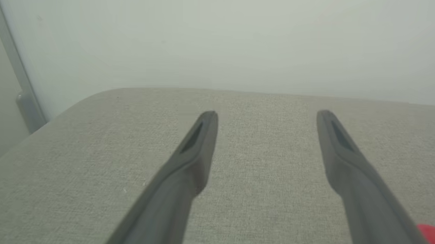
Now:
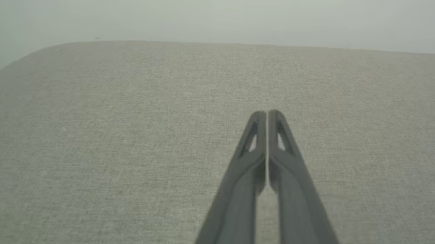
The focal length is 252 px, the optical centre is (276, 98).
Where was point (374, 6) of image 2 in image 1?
[417, 57]
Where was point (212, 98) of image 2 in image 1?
[265, 162]
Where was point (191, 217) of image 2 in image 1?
out of view
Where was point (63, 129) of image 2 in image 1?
[124, 190]
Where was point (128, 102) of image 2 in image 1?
hidden
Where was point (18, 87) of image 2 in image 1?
[79, 138]
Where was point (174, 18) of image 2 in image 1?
[219, 65]
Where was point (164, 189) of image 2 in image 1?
out of view
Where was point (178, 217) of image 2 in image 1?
out of view
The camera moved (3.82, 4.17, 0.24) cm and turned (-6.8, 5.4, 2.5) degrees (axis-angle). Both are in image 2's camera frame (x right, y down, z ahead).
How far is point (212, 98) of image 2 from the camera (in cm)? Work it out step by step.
Match in image 1: (265, 162)
Lens distortion: small
Without the rotation = (265, 162) rotated by (6.8, -5.4, -2.5) degrees = (244, 132)
Shift in y = 132 - 98 = 34 px
Pixels from centre = 132 - 98 = 34 px
Depth = (focal length × move down - pixels from centre × move ahead) / shift = (252 × 4.17 - 34 × 0.24) / 34 = (1050.84 - 8.16) / 34 = 1042.68 / 34 = 30.7 cm
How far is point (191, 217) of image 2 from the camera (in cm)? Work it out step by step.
Match in image 1: out of view, so can't triangulate
Estimated depth ≈ 18.4 cm
